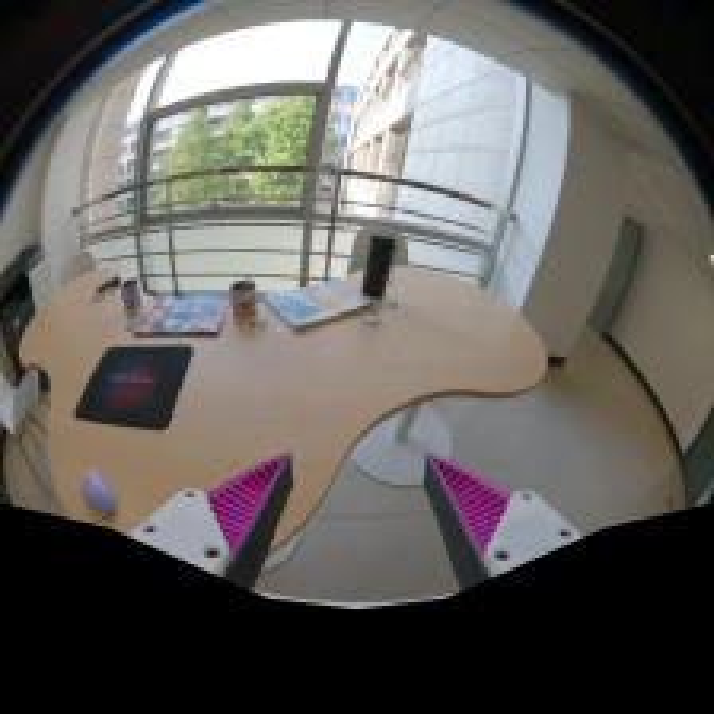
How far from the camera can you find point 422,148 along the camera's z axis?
1940 mm

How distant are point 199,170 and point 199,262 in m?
0.78

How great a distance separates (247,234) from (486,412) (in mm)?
2107

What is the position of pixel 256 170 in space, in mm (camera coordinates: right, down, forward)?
(-701, -1289, 1524)

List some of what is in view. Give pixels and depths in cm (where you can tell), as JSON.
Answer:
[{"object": "small pale rounded mouse", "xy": [100, 492]}, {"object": "curved light wooden table", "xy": [320, 377], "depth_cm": 59.3}, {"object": "dark rectangular mouse mat", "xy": [135, 387], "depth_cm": 46.1}]

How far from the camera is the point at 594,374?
7.433 ft

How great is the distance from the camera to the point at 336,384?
23.08 inches

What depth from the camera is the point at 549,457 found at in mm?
1376

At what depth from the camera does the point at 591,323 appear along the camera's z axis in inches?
127.78

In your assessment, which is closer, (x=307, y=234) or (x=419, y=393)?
(x=419, y=393)

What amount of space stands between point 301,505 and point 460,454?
4.012ft

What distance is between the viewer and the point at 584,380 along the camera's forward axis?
83.47 inches

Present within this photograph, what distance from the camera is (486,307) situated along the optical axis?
105.6 cm

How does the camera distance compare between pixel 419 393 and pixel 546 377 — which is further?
pixel 546 377

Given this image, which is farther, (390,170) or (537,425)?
(390,170)

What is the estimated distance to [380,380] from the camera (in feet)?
2.02

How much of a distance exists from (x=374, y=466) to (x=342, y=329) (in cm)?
76.3

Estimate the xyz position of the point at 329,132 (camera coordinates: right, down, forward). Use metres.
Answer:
(-0.194, -1.567, 1.469)
